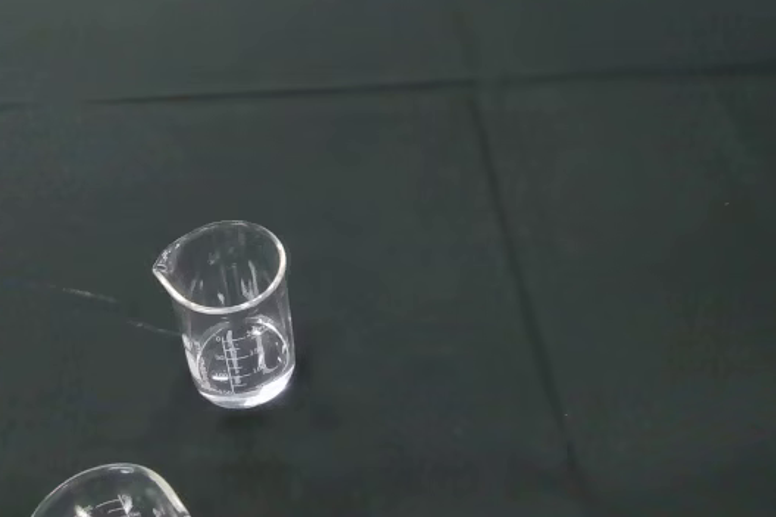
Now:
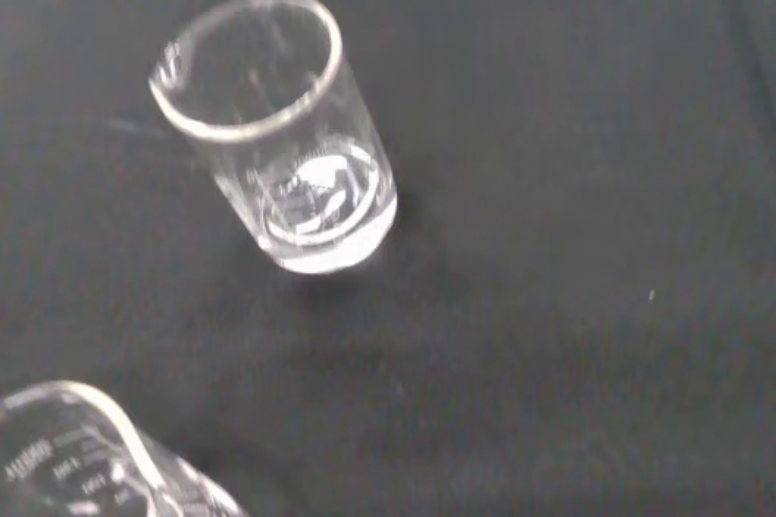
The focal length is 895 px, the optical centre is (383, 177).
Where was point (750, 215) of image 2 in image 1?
[517, 383]
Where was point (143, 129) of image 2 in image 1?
[98, 296]
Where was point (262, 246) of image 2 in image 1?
[204, 388]
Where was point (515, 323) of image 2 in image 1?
[373, 447]
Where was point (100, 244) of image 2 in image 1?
[67, 381]
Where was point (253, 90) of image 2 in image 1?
[209, 279]
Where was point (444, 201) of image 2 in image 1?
[327, 363]
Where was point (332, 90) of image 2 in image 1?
[276, 286]
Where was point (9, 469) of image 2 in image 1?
out of view
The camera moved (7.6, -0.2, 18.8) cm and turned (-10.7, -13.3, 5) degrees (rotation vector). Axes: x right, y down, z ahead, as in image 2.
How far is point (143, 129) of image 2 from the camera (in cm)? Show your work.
Same point in image 1: (98, 296)
Lens distortion: small
With the camera's turn undone = (98, 296) rotated by (10.7, 13.3, -5) degrees = (320, 140)
Shift in x = 320 − 143 = 177 px
Pixels from centre = 320 − 383 = -63 px
Depth = (focal length × move right − pixels from centre × move ahead) ÷ shift = (895 × 7.6 − (-63) × 18.8) ÷ 177 = (6802 − (-1184.4)) ÷ 177 = 7986.4 ÷ 177 = 45.1 cm
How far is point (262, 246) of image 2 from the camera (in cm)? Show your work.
Same point in image 1: (204, 388)
Lens distortion: small
With the camera's turn undone = (204, 388) rotated by (10.7, 13.3, -5) degrees = (427, 220)
Shift in x = 427 − 262 = 165 px
Pixels from centre = 427 − 383 = 44 px
Depth = (focal length × move right − pixels from centre × move ahead) ÷ shift = (895 × 7.6 − 44 × 18.8) ÷ 165 = (6802 − 827.2) ÷ 165 = 5974.8 ÷ 165 = 36.2 cm
